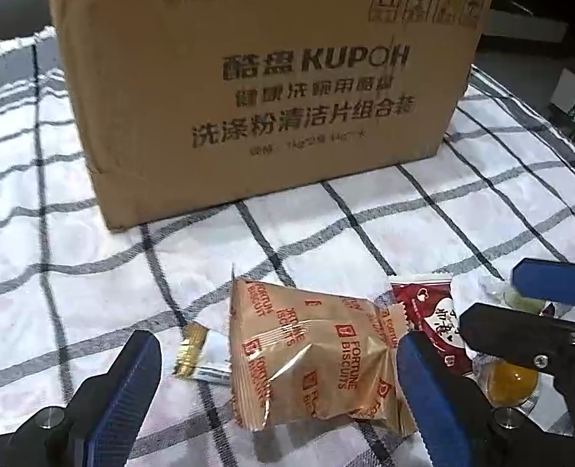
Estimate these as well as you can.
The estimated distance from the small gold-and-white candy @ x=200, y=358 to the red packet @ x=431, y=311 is 10.6cm.
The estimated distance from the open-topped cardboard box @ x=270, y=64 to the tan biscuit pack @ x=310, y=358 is 12.7cm.
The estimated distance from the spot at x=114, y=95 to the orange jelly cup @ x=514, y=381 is 21.9cm.
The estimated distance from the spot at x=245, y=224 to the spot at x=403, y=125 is 11.8cm.
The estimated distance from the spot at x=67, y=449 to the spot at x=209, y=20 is 15.4cm.
